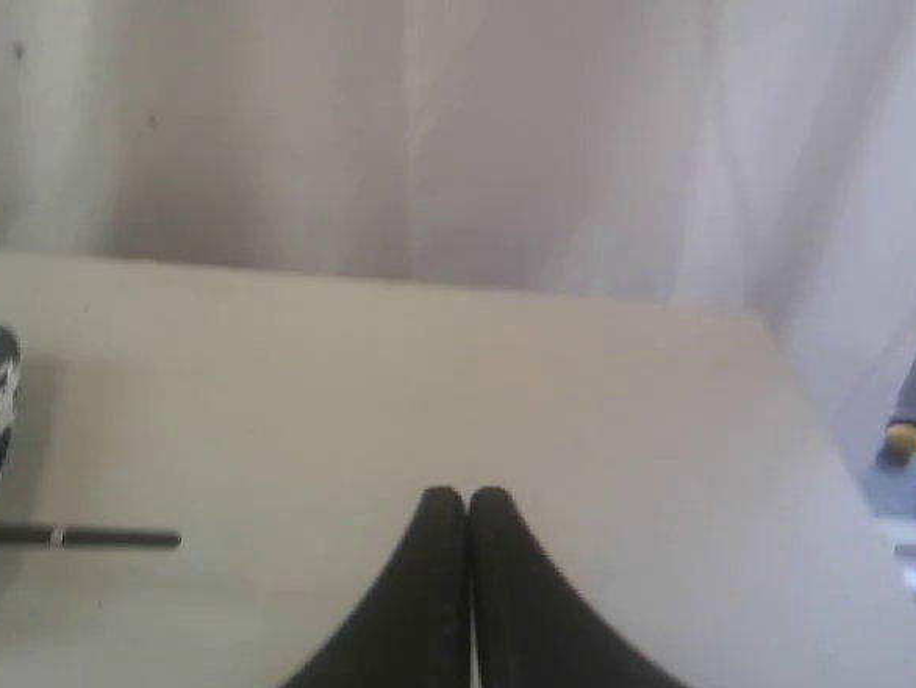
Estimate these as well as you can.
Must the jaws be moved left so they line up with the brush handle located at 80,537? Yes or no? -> yes
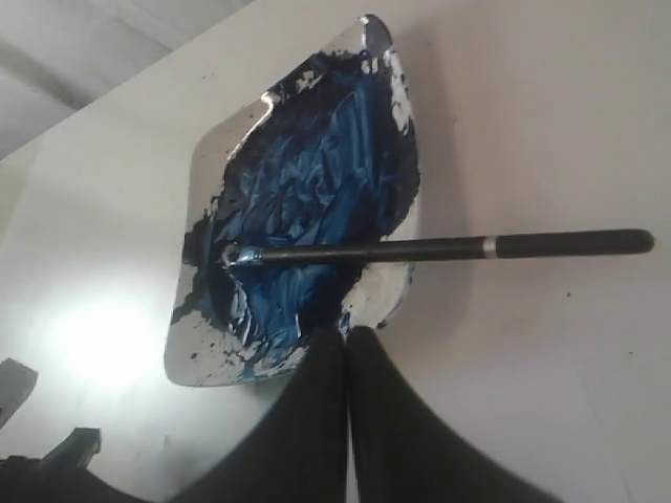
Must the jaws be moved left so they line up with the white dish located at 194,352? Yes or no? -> yes
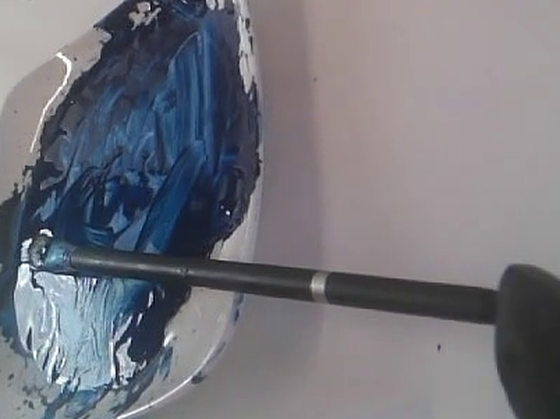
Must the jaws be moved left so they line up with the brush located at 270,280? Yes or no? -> no
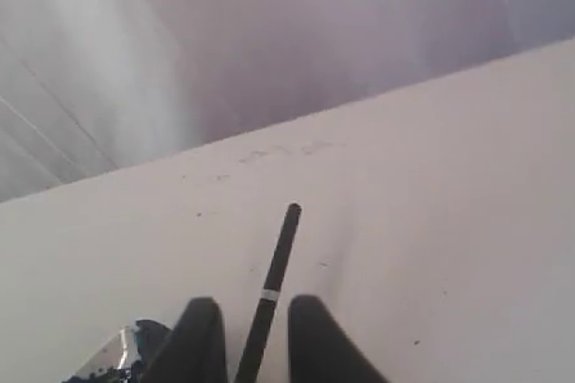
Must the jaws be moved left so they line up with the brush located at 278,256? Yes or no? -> no
